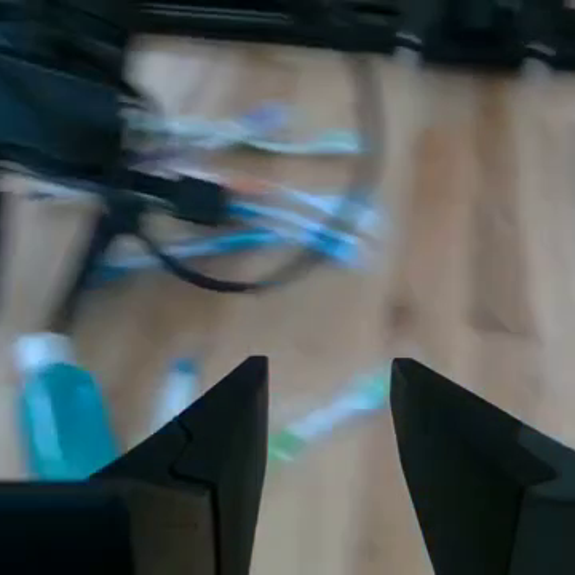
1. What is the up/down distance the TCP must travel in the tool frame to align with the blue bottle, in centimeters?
About 8.4 cm down.
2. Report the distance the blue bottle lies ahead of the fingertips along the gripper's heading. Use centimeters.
Around 10.4 cm to go.
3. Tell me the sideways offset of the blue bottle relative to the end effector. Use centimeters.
Estimate: 11.0 cm to the left.
